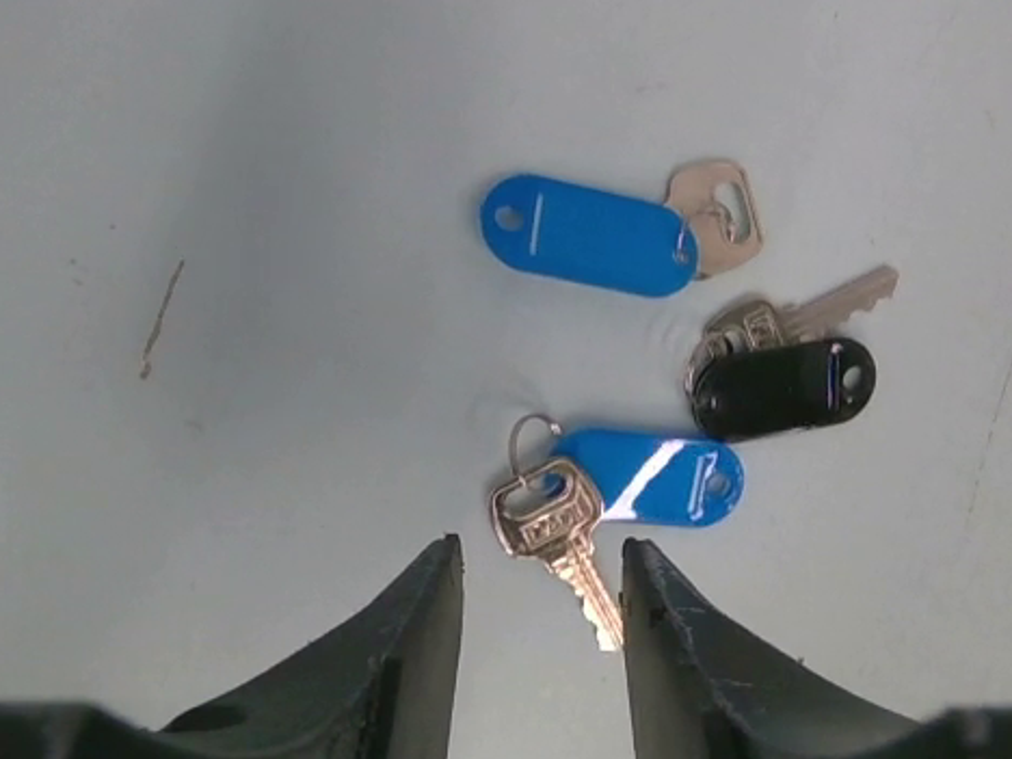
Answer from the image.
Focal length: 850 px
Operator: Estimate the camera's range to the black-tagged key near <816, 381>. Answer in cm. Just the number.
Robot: 20.6
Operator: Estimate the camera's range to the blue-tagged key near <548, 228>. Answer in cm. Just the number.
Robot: 18.1
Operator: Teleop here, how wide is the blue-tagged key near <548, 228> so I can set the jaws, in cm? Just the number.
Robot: 2.1
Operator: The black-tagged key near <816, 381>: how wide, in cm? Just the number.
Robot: 2.0
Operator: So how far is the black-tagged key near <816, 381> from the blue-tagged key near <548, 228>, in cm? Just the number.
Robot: 7.6
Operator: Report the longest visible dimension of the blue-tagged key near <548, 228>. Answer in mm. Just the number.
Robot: 50
